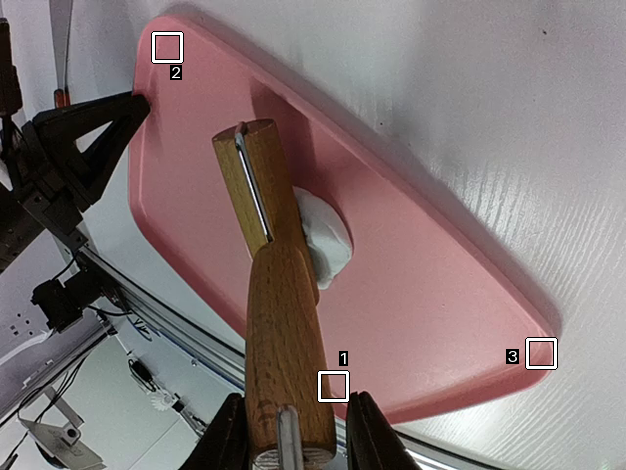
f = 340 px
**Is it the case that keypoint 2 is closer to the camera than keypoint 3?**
nope

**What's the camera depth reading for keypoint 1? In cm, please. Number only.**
28.1

